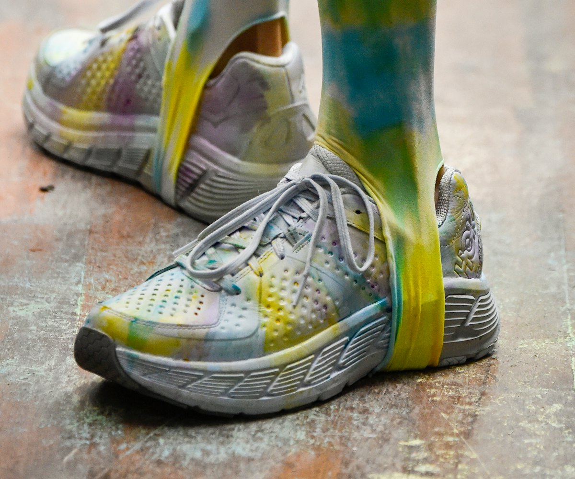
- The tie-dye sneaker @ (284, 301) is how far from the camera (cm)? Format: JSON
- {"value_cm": 81.3}
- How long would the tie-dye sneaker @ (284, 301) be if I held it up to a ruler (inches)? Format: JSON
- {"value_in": 10.8}
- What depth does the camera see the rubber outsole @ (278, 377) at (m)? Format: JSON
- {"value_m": 0.805}
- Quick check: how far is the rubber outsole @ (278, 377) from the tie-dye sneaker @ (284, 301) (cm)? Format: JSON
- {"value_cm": 4.9}
